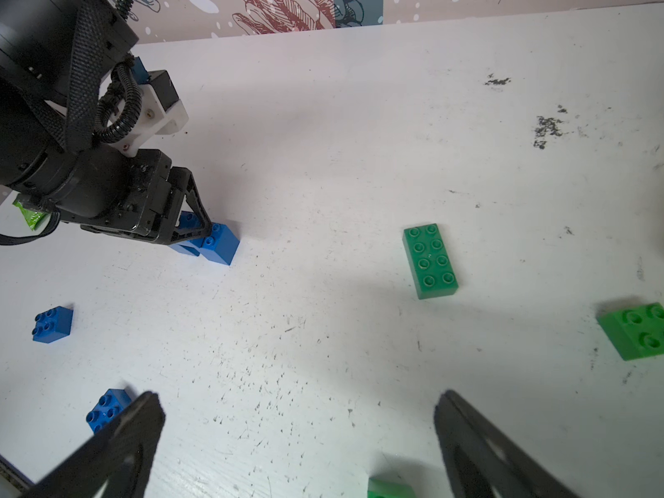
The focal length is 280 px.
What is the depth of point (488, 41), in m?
0.400
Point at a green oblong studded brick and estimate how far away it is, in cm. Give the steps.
Position in the image: (426, 251)
Opposite edges: (420, 226), (439, 296)
Apparent size = sqrt((439 - 420)^2 + (296 - 226)^2) = 73 px
True size: about 6.6 cm
Depth = focal length * true size / apparent size = 280 * 6.6 / 73 = 25.3 cm
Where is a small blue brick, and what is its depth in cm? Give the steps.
Position in the image: (52, 322)
Opposite edges: (35, 321), (70, 327)
Apparent size = sqrt((70 - 35)^2 + (327 - 321)^2) = 36 px
True size: about 4.1 cm
Depth = focal length * true size / apparent size = 280 * 4.1 / 36 = 31.9 cm
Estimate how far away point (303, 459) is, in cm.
23.3
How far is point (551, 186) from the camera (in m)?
0.285
